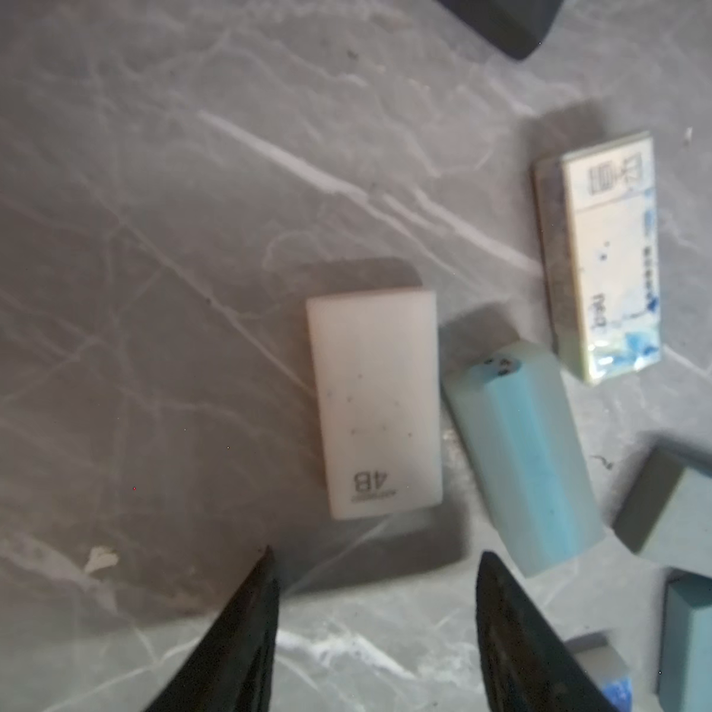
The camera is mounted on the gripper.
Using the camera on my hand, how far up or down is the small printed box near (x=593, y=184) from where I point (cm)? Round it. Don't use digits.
Eight centimetres up
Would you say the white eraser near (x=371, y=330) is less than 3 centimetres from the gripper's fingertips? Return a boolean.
False
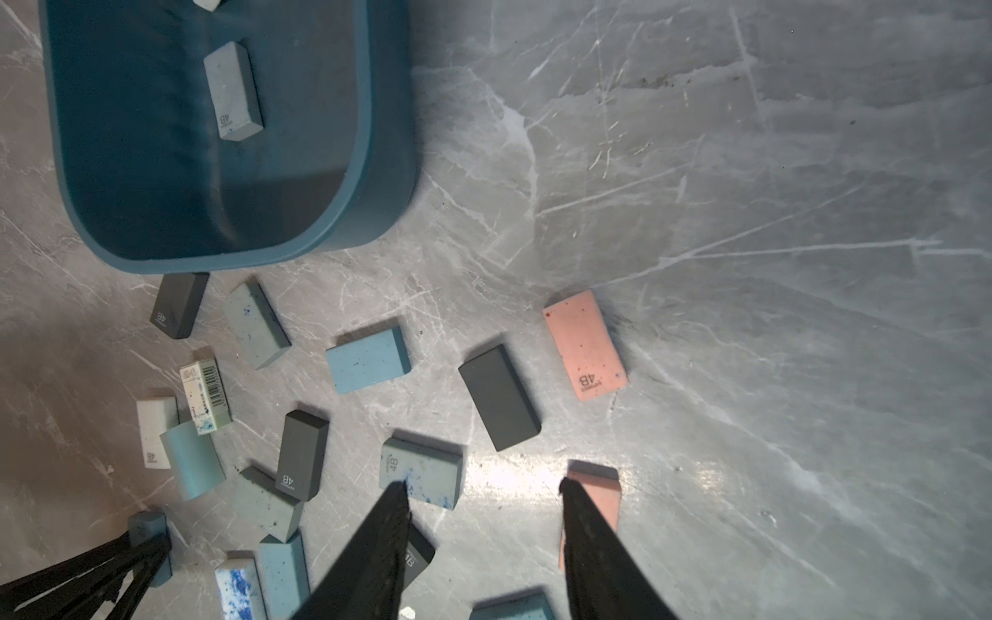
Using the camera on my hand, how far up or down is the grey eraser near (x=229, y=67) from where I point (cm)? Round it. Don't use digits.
Eleven centimetres up
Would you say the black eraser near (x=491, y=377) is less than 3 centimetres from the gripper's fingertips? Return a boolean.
False
